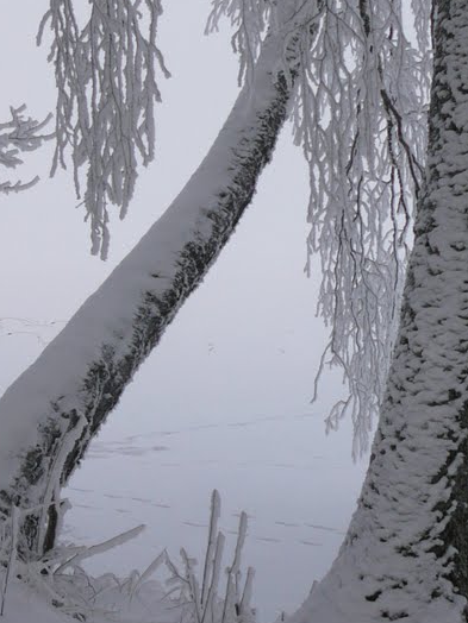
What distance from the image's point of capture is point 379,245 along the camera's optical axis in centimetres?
396

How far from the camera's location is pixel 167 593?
2493 mm

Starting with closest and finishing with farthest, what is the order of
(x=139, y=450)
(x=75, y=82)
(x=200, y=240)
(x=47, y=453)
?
(x=75, y=82) → (x=47, y=453) → (x=200, y=240) → (x=139, y=450)

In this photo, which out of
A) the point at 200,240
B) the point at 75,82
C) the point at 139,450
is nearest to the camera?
the point at 75,82

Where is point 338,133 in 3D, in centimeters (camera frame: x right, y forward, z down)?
(45, 265, -77)

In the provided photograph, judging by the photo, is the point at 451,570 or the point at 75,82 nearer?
the point at 451,570

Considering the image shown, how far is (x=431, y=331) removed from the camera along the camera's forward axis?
1.74m

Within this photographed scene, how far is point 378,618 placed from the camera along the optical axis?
5.41 ft

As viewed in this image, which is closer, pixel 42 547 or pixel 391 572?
pixel 391 572

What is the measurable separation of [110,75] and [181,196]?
0.99 meters

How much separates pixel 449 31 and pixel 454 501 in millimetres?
1289

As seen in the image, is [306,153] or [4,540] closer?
[4,540]

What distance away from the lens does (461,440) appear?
1.66 meters

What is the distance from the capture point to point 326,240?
3.72m

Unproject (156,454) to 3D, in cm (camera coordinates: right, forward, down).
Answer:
(-108, 921, 191)

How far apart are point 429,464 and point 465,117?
94 cm

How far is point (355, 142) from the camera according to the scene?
9.60ft

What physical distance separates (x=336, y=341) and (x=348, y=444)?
7.02 meters

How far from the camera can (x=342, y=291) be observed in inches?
143

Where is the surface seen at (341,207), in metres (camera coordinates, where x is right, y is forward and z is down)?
(0.50, 2.91, -0.49)

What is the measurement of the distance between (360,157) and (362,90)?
565mm

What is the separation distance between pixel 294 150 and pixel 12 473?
2.12 metres

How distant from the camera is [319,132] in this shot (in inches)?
101
